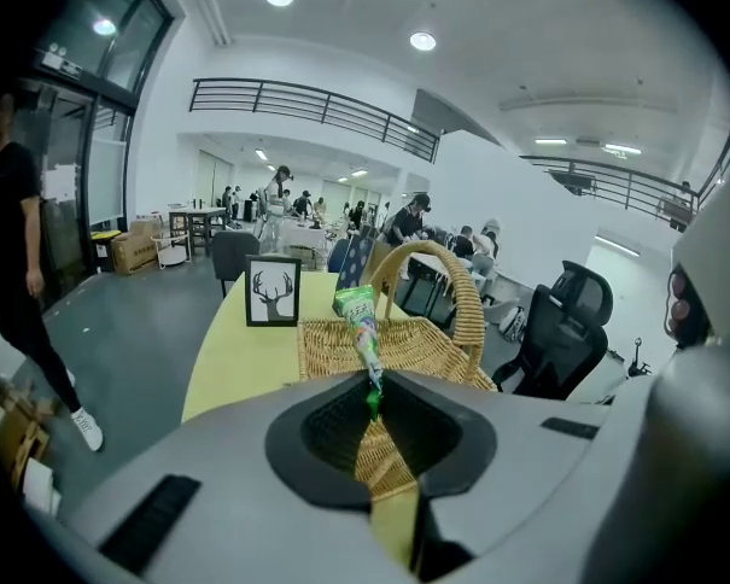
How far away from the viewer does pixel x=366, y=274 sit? 1.7 ft
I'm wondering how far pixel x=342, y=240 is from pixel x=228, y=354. 4.3 ft
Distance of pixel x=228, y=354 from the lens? 1.2 ft
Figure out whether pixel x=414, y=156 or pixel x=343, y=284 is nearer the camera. Pixel x=343, y=284
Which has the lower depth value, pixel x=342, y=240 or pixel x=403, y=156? Pixel x=342, y=240
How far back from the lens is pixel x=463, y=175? 10.7 ft
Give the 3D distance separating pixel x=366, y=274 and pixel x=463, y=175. 14.1 ft
